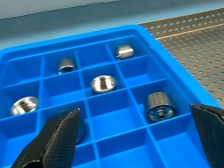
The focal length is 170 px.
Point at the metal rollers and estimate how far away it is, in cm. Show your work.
Location: (103, 83)
Endpoints: (91, 84), (115, 84)
Size in the image = 115 - 91 = 24 px
Real size ≈ 3.2 cm
Distance from the camera = focal length × real size / size in the image = 170 × 3.2 / 24 = 22.7 cm
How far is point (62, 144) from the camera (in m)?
0.07
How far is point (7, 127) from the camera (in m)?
0.18
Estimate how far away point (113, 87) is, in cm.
22.1
